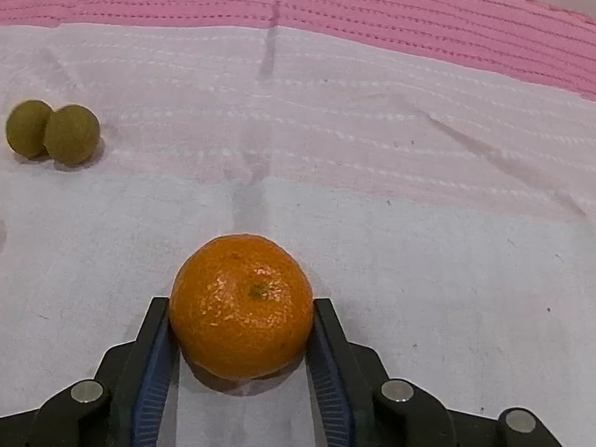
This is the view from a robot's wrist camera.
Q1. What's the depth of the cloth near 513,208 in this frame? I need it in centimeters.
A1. It's roughly 16.0 cm from the lens.

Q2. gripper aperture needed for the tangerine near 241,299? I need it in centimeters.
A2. Around 3.7 cm, I'd say.

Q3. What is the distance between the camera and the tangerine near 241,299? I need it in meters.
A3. The tangerine near 241,299 sits about 0.101 m away.

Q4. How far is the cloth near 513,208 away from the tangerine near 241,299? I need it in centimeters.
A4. Around 13.6 cm.

